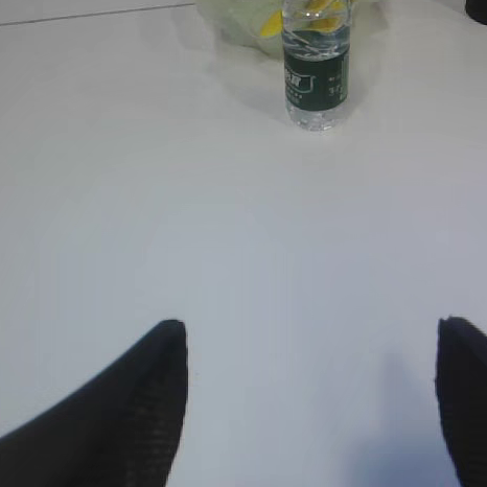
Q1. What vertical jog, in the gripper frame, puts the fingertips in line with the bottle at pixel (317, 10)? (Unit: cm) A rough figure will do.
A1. Move the gripper 8 cm up.

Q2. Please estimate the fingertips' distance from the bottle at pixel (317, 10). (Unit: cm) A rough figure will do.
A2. I'd put it at 35 cm.

